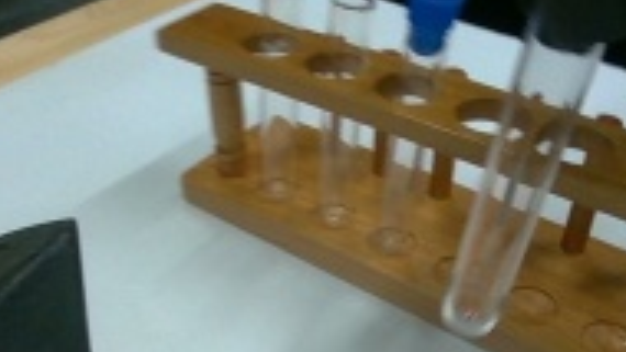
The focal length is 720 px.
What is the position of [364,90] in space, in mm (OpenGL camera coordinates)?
(18, 29, -245)

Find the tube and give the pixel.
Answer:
(512, 179)

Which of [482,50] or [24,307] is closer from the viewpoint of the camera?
[24,307]

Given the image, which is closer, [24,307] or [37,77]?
[24,307]

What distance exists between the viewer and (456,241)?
287 millimetres

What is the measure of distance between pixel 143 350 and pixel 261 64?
114 millimetres

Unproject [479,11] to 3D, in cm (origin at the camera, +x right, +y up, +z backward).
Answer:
(24.7, 24.2, -106.7)

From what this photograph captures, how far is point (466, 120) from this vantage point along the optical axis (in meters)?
0.240

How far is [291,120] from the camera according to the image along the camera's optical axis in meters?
0.296

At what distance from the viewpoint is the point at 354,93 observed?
0.801 ft

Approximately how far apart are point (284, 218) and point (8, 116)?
0.192m

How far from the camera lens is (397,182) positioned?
0.901 feet

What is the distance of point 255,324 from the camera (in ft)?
0.897

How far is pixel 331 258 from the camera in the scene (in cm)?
28.9

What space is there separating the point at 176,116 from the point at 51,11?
1787 millimetres

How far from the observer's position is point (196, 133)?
384mm

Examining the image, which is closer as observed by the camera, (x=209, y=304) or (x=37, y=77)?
(x=209, y=304)

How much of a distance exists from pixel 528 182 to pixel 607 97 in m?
0.301
